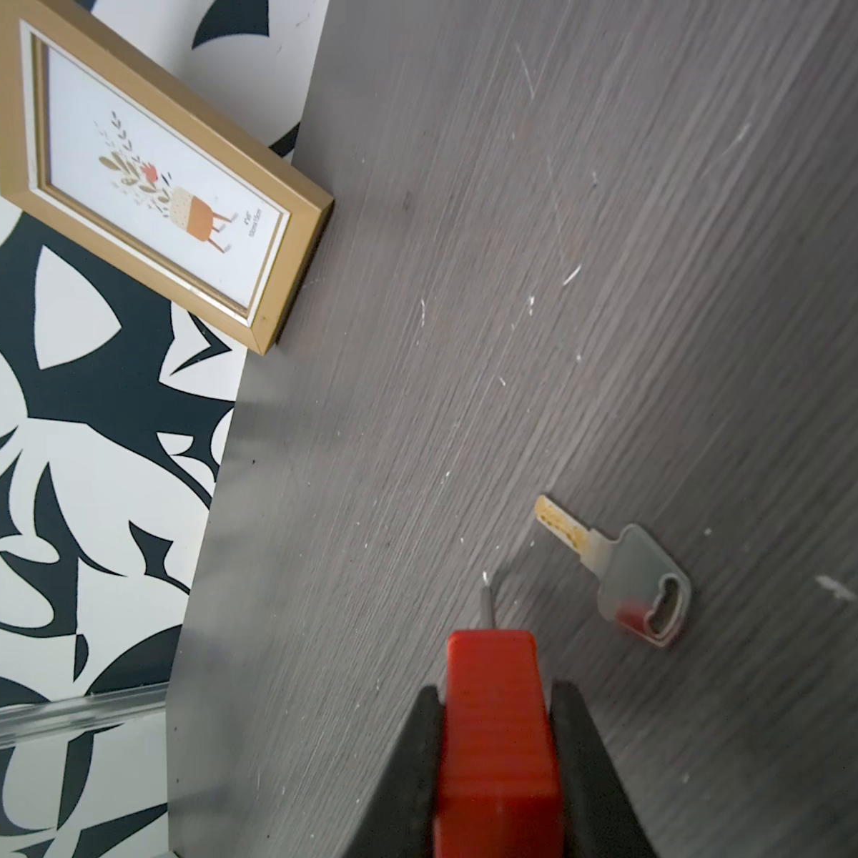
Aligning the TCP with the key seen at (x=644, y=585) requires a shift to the right.
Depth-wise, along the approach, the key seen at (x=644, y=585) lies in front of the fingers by 26 mm.
